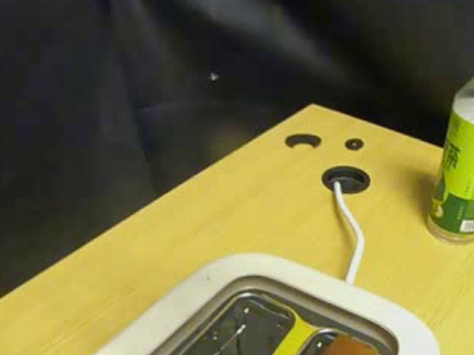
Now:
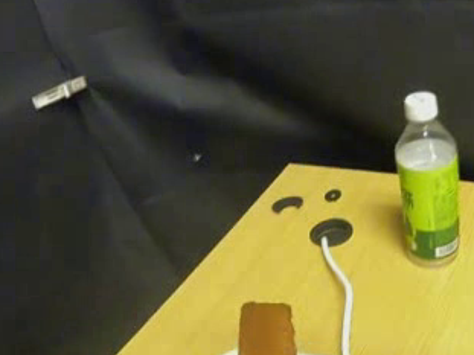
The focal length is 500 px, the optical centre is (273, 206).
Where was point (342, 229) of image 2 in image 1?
[358, 179]
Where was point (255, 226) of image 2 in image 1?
[261, 154]
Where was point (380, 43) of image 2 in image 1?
[453, 1]
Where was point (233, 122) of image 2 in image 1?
[265, 47]
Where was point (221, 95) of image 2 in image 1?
[265, 17]
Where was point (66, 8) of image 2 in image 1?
out of view
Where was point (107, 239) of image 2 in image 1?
[92, 143]
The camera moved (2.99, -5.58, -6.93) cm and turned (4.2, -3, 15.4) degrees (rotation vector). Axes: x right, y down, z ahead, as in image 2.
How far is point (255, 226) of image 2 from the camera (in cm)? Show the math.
Match in image 1: (261, 154)
Lens distortion: too large to triangulate
Depth: about 71.8 cm
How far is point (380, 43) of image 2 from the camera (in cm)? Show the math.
Match in image 1: (453, 1)
Lens distortion: too large to triangulate
Depth: about 61.5 cm
